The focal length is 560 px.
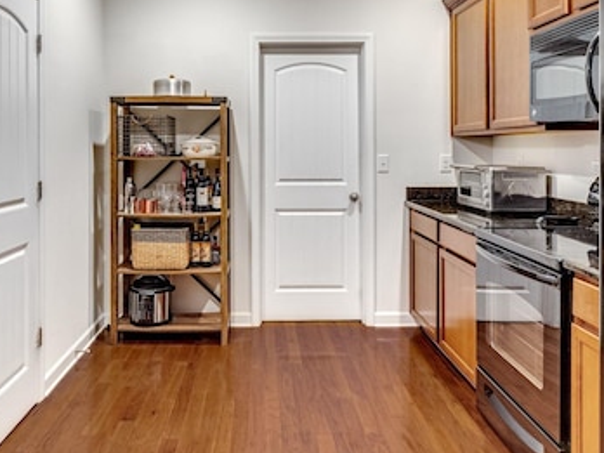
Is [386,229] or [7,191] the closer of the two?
[7,191]

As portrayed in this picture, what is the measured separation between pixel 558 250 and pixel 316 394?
145 centimetres

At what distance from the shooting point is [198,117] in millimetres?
3756

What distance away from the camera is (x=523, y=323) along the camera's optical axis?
2257 mm

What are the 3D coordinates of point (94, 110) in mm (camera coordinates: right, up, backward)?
(-1374, 775, -3554)

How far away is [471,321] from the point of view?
2.85m

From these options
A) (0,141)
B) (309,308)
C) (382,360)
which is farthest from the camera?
(309,308)

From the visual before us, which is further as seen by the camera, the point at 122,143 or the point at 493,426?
the point at 122,143

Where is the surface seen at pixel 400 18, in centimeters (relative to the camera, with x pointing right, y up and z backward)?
(69, 147, -377)

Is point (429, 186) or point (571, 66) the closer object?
point (571, 66)

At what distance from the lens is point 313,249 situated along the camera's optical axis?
4.05 metres

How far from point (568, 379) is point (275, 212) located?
2.36 meters

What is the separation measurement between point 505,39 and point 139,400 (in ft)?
8.92

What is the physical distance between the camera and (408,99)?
3.85 metres

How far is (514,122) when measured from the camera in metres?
2.95

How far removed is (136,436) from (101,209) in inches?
67.5

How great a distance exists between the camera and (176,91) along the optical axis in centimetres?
353

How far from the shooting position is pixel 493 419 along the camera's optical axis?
8.47ft

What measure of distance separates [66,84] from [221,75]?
3.58 ft

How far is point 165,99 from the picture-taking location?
3448mm

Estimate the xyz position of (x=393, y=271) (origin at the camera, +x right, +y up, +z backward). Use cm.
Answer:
(63, -30, -401)

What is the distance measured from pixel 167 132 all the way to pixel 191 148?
325 millimetres

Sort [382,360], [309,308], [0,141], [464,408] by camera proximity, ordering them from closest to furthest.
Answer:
[0,141] < [464,408] < [382,360] < [309,308]
